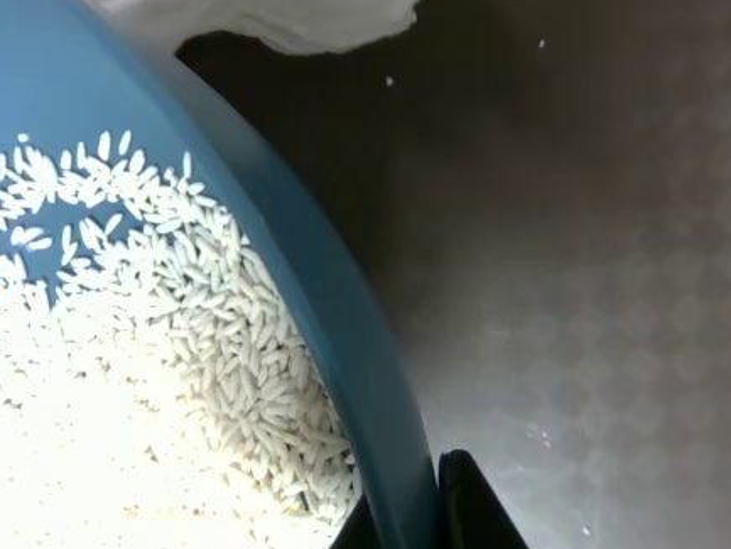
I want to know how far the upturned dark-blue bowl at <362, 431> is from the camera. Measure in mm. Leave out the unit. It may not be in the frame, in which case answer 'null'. null
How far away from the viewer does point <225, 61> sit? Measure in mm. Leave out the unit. 206
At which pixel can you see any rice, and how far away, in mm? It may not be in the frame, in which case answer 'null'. <98, 401>, 138 millimeters
